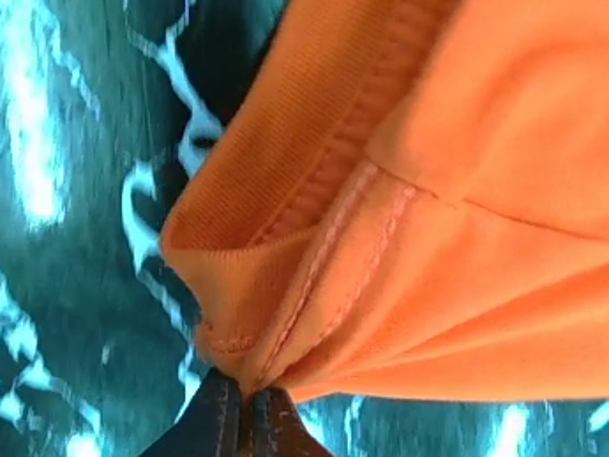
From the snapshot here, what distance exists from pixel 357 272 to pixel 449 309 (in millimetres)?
23

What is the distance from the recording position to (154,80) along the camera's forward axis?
13.7 centimetres

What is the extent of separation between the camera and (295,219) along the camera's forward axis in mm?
133

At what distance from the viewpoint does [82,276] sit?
15.1 centimetres

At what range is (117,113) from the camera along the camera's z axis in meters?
0.139

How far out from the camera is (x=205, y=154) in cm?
14.5

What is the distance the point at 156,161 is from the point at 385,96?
49mm

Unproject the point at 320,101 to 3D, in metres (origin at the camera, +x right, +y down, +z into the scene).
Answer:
(0.003, -0.023, 0.132)

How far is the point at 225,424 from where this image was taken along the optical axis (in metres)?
0.105

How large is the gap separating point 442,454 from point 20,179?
132 millimetres

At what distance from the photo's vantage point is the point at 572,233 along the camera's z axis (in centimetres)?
14.1

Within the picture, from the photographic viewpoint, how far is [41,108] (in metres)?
0.136

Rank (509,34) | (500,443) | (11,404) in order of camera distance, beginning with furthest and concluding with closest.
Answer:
1. (500,443)
2. (11,404)
3. (509,34)

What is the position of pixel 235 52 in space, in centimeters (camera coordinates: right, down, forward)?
(-1.4, -3.4, 13.8)

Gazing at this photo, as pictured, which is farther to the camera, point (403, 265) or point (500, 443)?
point (500, 443)

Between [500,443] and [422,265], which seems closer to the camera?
[422,265]

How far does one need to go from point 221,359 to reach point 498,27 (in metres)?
0.078

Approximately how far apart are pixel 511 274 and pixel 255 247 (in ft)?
0.169

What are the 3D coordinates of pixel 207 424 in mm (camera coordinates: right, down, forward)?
(-15, 31, 105)

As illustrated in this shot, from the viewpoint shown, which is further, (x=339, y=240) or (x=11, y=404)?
(x=11, y=404)

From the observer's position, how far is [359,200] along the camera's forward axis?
0.128m

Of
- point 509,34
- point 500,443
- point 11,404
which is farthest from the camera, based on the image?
point 500,443

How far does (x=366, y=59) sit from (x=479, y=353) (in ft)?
0.218
